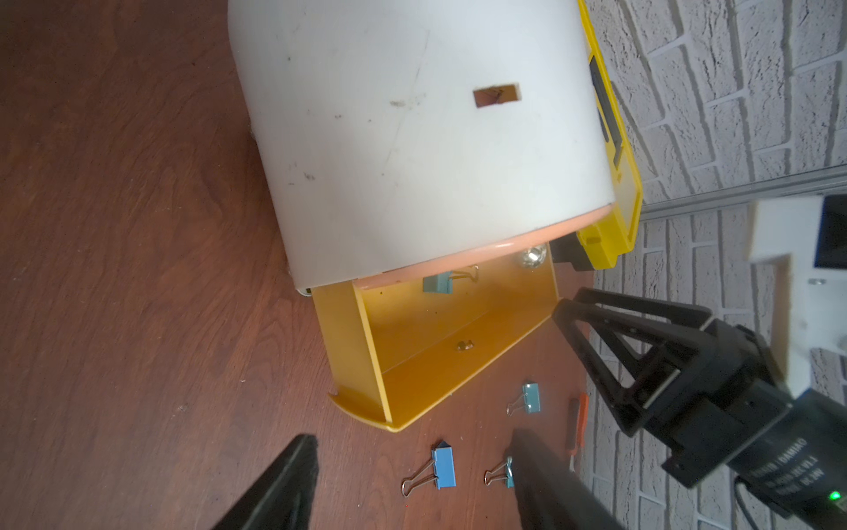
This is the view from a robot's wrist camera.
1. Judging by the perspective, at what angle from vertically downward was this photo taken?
~41°
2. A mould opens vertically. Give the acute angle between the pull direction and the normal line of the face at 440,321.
~9°
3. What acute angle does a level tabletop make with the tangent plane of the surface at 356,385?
~88°
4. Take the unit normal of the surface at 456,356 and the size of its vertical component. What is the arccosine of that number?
~89°
